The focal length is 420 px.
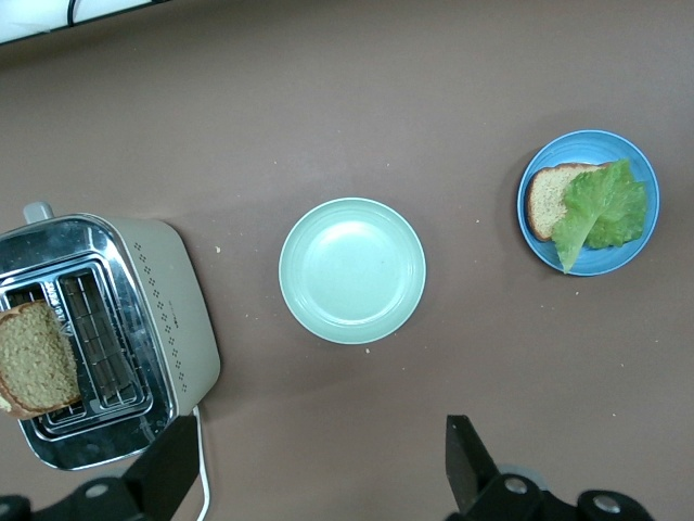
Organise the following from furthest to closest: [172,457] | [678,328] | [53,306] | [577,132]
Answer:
1. [678,328]
2. [577,132]
3. [53,306]
4. [172,457]

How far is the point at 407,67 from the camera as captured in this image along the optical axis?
578 millimetres

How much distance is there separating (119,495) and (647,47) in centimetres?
76.5

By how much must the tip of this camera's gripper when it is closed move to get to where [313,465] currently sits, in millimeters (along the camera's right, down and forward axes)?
(-43, 230, 447)

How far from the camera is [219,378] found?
23.63 inches

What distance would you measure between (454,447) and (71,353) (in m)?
0.421

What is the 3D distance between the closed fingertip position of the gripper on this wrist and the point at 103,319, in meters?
0.357

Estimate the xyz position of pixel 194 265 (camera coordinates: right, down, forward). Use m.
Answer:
(-0.219, 0.000, 0.589)

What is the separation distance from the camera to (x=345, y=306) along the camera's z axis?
0.589 meters

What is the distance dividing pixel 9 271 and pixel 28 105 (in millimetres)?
303

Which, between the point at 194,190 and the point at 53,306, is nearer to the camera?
the point at 53,306

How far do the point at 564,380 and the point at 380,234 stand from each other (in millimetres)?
345

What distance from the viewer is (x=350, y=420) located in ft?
1.995

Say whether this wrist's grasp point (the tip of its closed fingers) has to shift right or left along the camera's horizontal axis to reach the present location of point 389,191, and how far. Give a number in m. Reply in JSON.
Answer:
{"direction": "right", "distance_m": 0.065}

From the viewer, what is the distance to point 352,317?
23.22 inches

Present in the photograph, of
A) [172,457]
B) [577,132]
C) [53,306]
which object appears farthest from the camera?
[577,132]

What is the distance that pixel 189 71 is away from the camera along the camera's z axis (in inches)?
22.54

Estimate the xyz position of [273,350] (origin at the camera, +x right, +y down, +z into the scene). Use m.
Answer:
(-0.109, 0.121, 0.599)

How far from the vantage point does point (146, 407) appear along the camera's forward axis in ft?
1.369

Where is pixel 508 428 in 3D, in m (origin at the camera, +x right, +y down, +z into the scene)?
(0.232, 0.239, 0.614)

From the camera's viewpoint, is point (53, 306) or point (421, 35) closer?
point (53, 306)

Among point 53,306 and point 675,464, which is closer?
point 53,306

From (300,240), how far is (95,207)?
0.291 metres

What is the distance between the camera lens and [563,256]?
1.767 ft

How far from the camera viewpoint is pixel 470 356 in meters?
0.606

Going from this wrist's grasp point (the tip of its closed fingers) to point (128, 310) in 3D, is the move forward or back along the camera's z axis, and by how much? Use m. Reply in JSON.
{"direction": "forward", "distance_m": 0.244}

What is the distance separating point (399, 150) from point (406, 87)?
8.7cm
